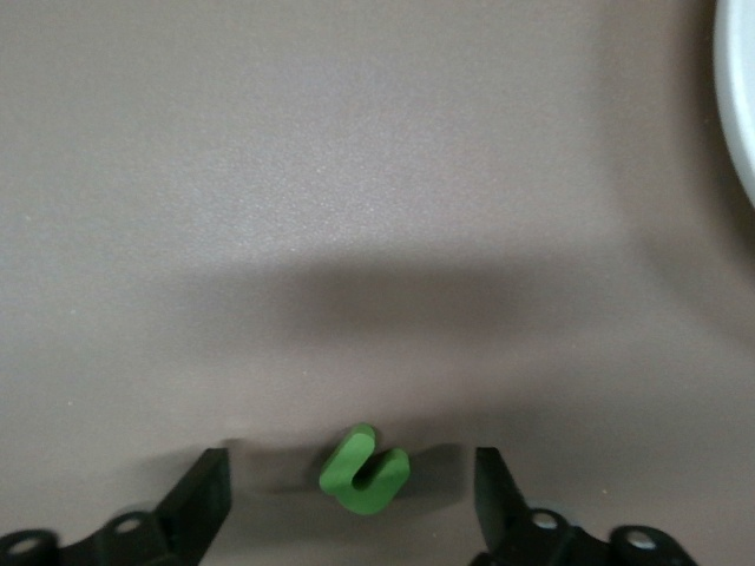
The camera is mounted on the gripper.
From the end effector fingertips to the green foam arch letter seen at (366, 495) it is 19 mm.
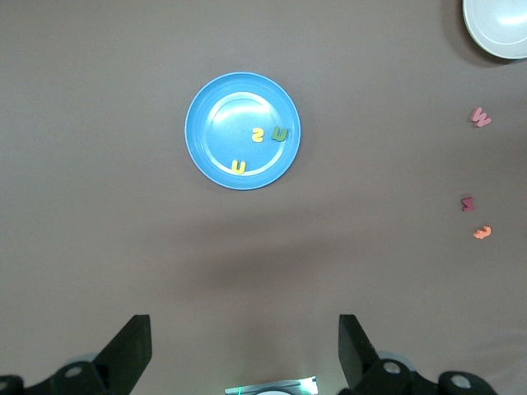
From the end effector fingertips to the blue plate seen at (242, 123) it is 443 mm.
